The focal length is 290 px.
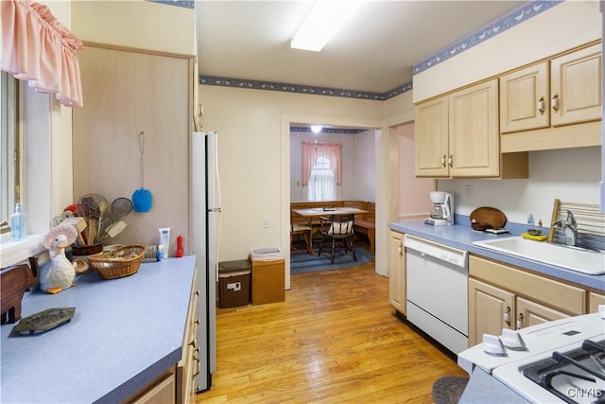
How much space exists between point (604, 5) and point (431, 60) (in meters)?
2.43

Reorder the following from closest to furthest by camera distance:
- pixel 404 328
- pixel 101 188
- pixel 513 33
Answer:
pixel 101 188, pixel 513 33, pixel 404 328

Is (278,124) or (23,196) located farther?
(278,124)

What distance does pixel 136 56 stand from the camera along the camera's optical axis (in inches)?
68.0

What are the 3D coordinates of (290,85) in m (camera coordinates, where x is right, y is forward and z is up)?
(-0.15, 3.56, 1.45)

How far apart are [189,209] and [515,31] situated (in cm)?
254

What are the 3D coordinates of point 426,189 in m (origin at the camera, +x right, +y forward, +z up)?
(1.86, 4.26, 0.18)

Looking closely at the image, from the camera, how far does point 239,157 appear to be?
338 centimetres

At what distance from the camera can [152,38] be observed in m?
1.76

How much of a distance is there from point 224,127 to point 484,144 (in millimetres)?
2604

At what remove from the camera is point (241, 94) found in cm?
338

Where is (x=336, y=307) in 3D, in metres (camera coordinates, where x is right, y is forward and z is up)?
(0.36, 3.09, -1.14)

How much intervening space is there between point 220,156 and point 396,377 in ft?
8.94

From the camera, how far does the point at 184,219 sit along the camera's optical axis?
1845mm

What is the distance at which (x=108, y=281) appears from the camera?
53.9 inches

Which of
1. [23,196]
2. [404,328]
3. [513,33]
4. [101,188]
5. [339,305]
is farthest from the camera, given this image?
[339,305]

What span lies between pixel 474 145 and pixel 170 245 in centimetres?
238

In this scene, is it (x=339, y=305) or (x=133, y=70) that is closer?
(x=133, y=70)

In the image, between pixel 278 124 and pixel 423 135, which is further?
pixel 278 124

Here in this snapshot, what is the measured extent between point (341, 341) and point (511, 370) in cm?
198

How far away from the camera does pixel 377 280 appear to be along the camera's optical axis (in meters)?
3.90

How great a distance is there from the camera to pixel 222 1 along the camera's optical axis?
6.40 ft

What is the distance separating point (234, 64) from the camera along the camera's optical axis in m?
2.99
